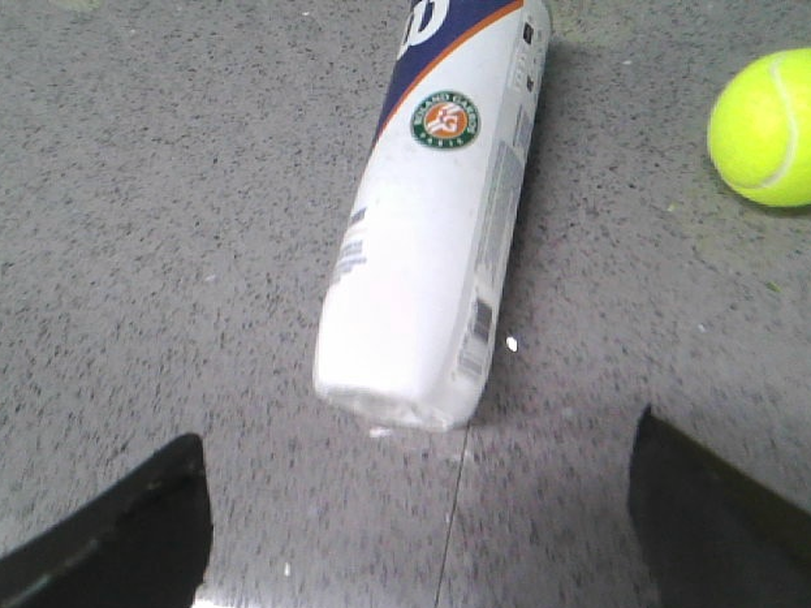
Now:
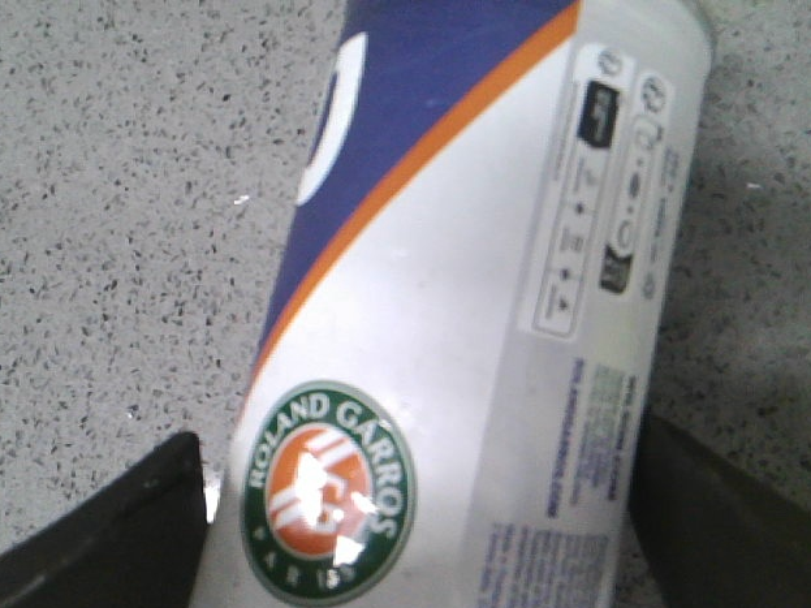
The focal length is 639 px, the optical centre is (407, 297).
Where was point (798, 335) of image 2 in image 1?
[627, 140]
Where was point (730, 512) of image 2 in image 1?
on the gripper
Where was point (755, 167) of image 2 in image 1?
[604, 79]
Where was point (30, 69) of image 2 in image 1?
[252, 67]
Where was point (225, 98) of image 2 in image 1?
[353, 72]
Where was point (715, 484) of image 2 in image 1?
on the gripper
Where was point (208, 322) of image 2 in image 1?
[348, 163]
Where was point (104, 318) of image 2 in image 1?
[295, 167]
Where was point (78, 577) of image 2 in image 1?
on the gripper
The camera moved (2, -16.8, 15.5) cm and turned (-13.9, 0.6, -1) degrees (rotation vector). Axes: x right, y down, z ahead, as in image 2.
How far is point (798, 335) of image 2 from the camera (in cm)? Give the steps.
In image 1: (627, 140)
Lens distortion: small
Corrected for the turn = (627, 140) rotated by (13.9, -0.6, 1) degrees = (645, -33)
Shift in y = -33 - 335 = -368 px
Pixels from centre = -33 - 297 = -330 px
Depth = (focal length * move down - pixels from centre * move ahead) / shift = (639 * (-16.8) - (-330) * 15.5) / (-368) = (-10735.2 - (-5115)) / (-368) = -5620.2 / (-368) = 15.3 cm
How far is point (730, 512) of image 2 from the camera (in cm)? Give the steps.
In image 1: it moves with the camera, so can't triangulate
Depth by eye: about 8.4 cm
